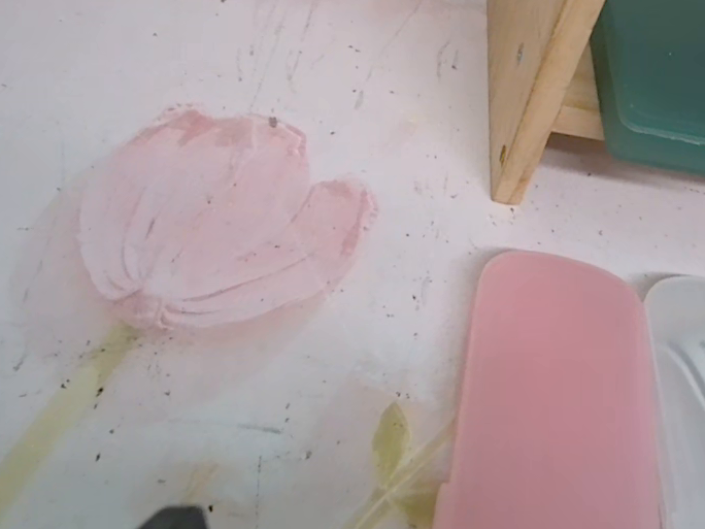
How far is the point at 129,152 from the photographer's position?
327 mm

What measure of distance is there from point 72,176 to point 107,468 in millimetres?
116

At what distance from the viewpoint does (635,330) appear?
0.279 meters

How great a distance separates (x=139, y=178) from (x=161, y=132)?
0.026 m

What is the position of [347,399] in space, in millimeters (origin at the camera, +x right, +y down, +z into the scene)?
(1, 45, 277)

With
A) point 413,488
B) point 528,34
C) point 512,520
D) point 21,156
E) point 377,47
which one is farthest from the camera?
point 377,47

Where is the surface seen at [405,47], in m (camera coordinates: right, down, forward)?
(0.030, -0.113, 0.381)

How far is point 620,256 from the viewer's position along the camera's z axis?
31.9cm

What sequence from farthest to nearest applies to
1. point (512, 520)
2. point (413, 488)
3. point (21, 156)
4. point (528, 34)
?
point (21, 156) → point (528, 34) → point (413, 488) → point (512, 520)

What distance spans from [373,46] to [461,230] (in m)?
0.120

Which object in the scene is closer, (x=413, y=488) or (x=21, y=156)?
(x=413, y=488)

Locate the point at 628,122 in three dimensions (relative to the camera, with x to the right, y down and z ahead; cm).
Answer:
(10.4, -5.0, 24.6)

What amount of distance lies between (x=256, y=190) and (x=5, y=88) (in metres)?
0.114

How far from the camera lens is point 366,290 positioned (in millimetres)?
300

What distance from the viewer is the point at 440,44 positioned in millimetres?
386

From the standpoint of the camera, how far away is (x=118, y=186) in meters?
0.317

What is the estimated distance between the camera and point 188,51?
363 millimetres

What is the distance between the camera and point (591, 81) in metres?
0.284

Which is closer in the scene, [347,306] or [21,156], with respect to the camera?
[347,306]

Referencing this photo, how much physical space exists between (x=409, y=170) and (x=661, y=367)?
5.63 inches

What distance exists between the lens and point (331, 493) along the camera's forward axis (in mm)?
259

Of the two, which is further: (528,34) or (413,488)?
(528,34)

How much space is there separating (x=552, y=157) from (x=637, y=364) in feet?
0.389
